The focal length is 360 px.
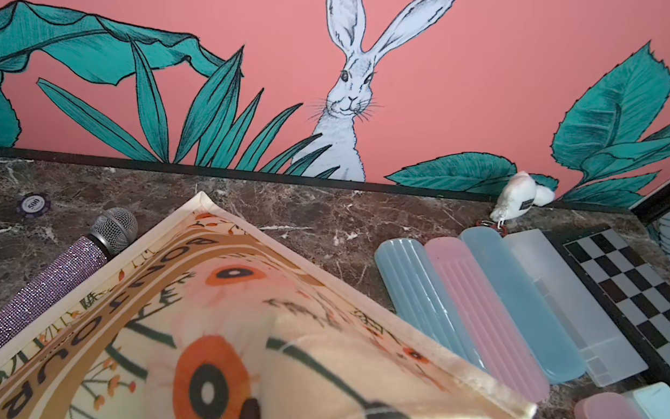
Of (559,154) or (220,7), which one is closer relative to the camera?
(220,7)

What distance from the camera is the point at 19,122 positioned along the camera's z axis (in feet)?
1.458

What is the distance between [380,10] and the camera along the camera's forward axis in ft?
1.493

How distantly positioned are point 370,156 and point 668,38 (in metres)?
0.402

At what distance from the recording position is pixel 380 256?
0.540 meters

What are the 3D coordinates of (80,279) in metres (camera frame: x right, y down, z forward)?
(-0.284, 0.073, 0.359)

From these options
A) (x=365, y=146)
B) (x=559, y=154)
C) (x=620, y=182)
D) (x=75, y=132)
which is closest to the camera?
(x=75, y=132)

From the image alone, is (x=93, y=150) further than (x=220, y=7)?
Yes

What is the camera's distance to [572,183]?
0.779 m

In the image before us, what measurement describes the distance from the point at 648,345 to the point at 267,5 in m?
0.647

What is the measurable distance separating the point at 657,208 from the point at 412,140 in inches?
21.47

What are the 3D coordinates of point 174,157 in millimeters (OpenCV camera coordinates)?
(-260, -78, 548)

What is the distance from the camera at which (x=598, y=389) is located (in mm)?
539

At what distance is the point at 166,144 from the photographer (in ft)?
1.719

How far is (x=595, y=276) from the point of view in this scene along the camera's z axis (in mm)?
627

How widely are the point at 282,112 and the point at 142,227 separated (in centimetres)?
25.1

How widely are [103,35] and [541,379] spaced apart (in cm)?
66.3

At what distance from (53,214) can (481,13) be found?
0.595m

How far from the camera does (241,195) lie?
53.8 cm

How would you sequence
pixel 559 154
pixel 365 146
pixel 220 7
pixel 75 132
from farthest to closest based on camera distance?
pixel 559 154, pixel 365 146, pixel 75 132, pixel 220 7

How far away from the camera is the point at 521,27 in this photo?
0.514 meters

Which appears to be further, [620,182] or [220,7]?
[620,182]

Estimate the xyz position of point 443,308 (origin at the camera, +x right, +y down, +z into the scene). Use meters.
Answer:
(0.136, 0.121, 0.513)
